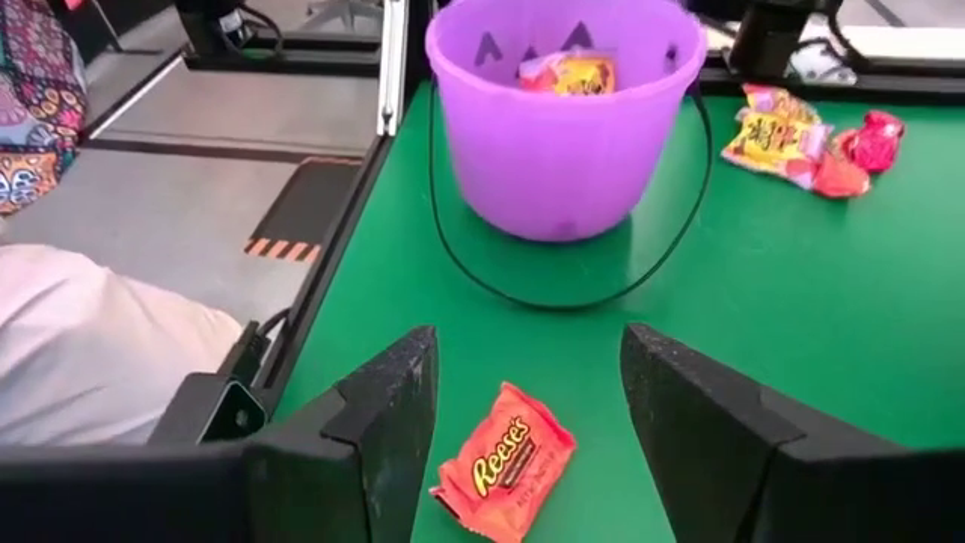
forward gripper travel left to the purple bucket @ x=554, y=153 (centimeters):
19.2
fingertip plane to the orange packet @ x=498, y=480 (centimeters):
9.1
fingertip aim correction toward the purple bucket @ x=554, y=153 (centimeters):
3.2 to the right and 1.9 up
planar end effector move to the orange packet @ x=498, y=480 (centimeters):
0.2 to the left and 12.4 down
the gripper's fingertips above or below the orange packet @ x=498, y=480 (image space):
above
